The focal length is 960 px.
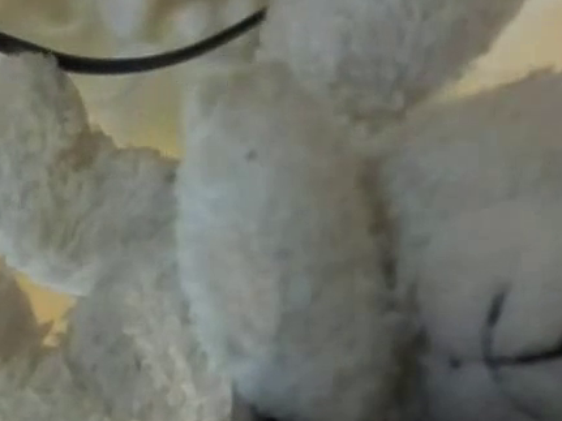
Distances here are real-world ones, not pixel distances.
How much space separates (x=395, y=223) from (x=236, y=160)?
27 mm

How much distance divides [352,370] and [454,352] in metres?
0.015

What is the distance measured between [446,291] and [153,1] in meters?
0.153

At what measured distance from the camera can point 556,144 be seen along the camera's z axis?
15.6cm

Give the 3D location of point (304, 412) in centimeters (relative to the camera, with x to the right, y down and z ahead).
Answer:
(0.3, 3.0, 14.0)

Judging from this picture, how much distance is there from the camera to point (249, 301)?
14.8cm

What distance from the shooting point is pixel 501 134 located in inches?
6.23

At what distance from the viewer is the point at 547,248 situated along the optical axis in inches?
5.63

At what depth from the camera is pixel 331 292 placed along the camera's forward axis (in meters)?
0.146

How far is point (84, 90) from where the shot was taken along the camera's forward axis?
288 millimetres

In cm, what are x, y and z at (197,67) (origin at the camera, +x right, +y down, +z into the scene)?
(-2.5, -4.2, 28.5)

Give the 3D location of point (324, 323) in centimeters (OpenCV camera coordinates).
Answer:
(0.6, 1.7, 14.5)

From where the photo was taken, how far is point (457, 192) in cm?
15.5

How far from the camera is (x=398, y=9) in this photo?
0.173 metres

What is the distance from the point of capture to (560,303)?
0.138 m
